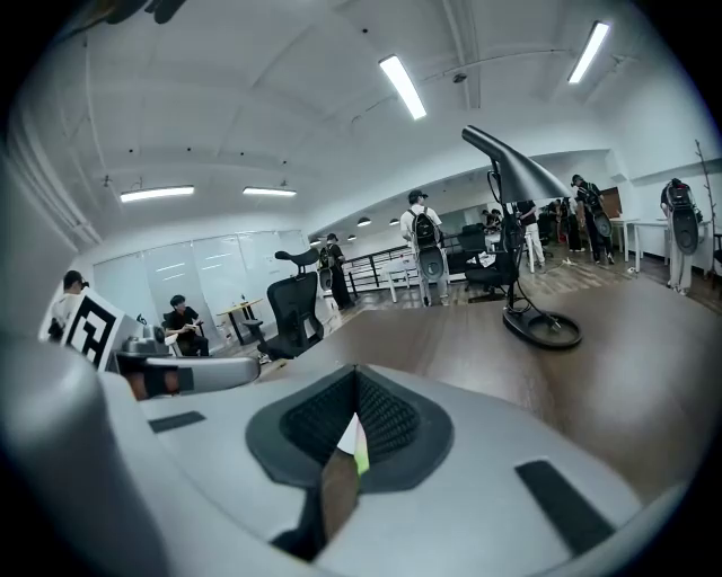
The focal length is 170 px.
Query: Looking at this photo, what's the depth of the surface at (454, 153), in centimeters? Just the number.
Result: 268.4
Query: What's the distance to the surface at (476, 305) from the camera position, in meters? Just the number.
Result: 0.516
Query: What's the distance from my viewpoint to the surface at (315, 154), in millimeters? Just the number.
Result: 3280
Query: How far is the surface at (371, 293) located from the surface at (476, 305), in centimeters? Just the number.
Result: 383.4
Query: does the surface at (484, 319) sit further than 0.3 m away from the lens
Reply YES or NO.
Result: YES
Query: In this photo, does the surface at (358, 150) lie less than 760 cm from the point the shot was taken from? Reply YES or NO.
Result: YES
